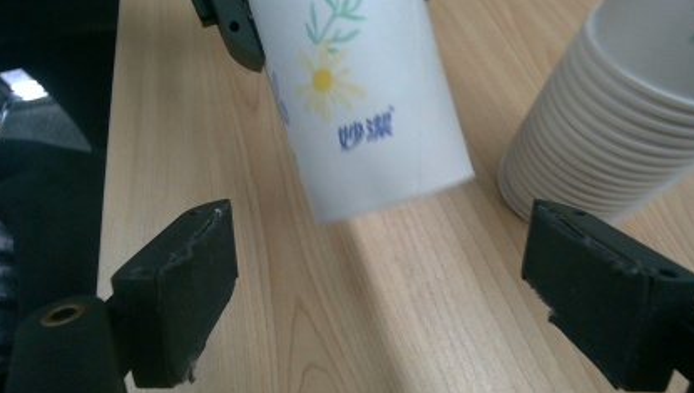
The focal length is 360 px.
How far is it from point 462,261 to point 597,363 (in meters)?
0.124

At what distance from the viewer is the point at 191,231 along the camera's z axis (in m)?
0.078

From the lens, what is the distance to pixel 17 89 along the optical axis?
326mm

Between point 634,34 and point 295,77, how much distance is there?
0.384ft

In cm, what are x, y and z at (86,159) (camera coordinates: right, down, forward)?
(-20.9, -3.0, 29.0)

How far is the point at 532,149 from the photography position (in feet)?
0.600

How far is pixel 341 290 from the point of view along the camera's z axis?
188 mm

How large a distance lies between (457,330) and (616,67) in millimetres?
129

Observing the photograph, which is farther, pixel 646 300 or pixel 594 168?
pixel 594 168

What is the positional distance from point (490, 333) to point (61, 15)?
44.9 centimetres

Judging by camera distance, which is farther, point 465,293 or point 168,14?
point 168,14

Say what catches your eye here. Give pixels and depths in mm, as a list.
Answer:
- paper cup (360, 96): 96 mm

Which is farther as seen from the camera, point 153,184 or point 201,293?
point 153,184

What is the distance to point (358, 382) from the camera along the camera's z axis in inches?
6.50

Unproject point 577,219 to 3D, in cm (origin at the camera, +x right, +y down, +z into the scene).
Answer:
(5.2, 0.5, 8.1)

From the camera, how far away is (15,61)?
33.6 cm

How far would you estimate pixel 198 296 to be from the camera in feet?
0.247

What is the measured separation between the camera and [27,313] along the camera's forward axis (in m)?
0.209
